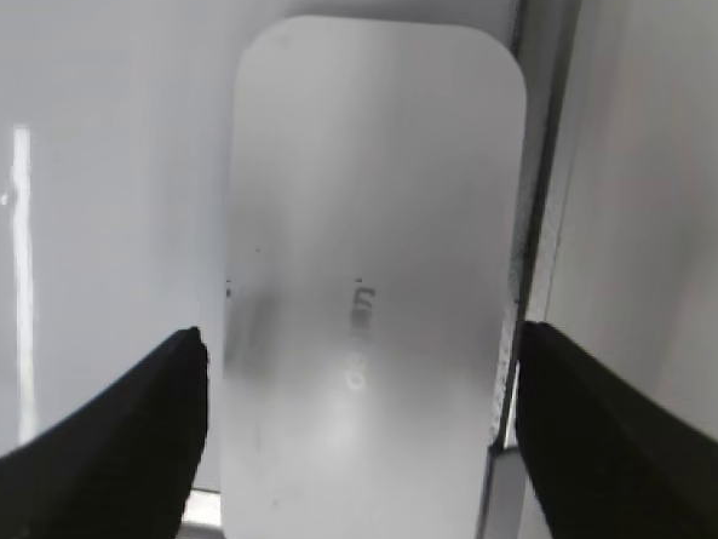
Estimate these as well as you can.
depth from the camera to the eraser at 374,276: 0.135 m
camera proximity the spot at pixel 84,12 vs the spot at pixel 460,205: the spot at pixel 460,205
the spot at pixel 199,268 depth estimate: 0.168 m
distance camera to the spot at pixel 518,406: 0.118 m
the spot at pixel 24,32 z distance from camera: 0.159 m
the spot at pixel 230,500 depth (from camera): 0.145 m
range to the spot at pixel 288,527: 0.146 m
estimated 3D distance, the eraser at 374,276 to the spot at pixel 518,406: 0.041 m
